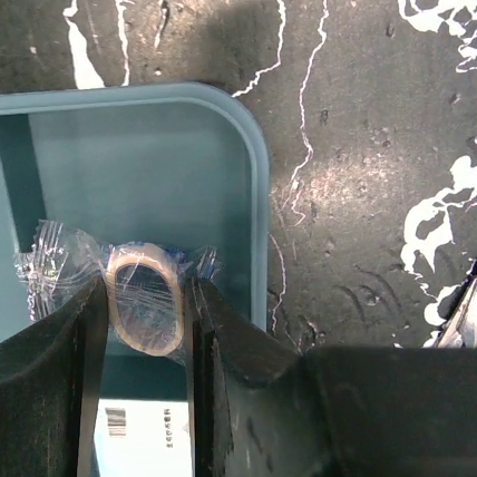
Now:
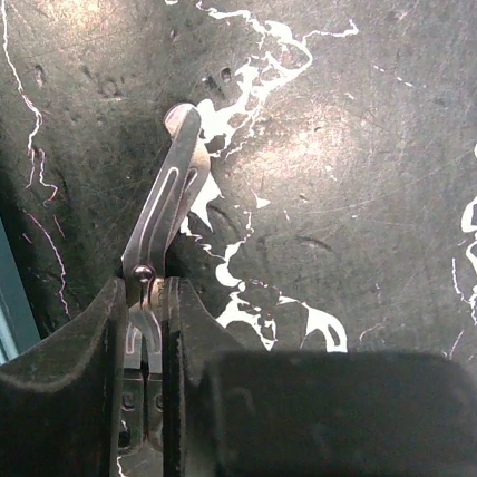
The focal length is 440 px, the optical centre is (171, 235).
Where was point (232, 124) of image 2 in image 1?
out of view
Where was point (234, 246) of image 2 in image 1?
[449, 289]
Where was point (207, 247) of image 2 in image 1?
[424, 286]
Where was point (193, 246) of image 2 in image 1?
[411, 284]
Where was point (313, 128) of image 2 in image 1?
out of view
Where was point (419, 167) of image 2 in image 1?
out of view
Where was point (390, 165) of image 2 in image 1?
out of view
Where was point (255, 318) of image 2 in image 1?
hidden
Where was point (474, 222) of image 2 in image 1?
out of view
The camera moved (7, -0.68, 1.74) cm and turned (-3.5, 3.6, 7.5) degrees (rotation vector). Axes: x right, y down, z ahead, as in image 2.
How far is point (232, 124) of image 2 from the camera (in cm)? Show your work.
Same point in image 1: out of view, so can't triangulate
Estimated depth ≈ 12.6 cm
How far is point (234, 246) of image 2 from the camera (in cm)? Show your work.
Same point in image 1: (449, 289)
Lens distortion: small
Without the rotation = (449, 289) rotated by (3.5, -3.6, -7.5) degrees = (414, 227)
Shift in x = 414 - 234 = 180 px
Pixels from centre = 414 - 171 = 243 px
Depth = (focal length · move right - pixels from centre · move ahead) / shift = (440 · 7 - 243 · 1.74) / 180 = (3080 - 422.82) / 180 = 2657.18 / 180 = 14.8 cm
